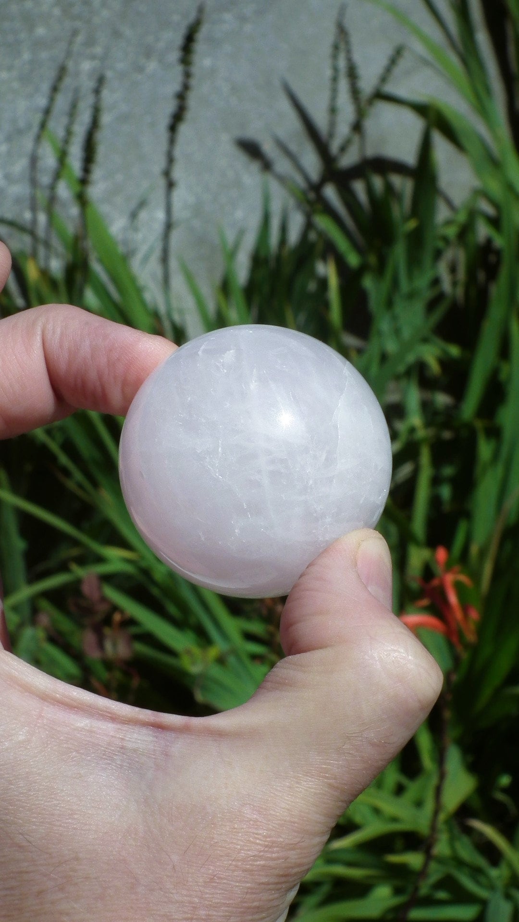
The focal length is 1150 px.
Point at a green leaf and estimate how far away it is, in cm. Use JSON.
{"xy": [109, 253], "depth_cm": 59.3}
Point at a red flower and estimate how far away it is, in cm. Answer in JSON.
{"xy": [445, 604], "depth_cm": 56.7}
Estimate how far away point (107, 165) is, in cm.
80.2
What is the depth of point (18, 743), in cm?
34.4
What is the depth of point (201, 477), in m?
0.370
